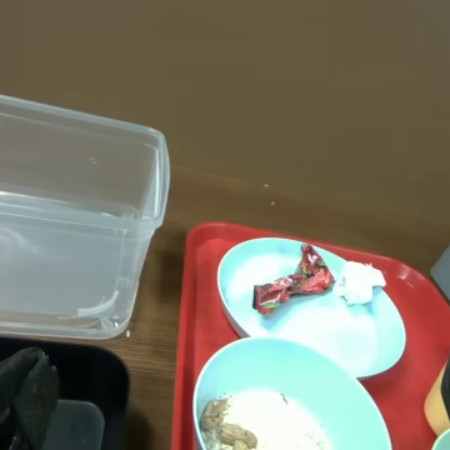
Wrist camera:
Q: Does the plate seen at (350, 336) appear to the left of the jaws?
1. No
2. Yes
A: 1. No
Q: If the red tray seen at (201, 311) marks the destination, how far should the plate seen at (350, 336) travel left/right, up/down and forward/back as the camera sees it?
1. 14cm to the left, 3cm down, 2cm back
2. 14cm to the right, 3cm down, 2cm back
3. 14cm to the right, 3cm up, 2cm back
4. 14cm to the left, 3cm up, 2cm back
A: 4. 14cm to the left, 3cm up, 2cm back
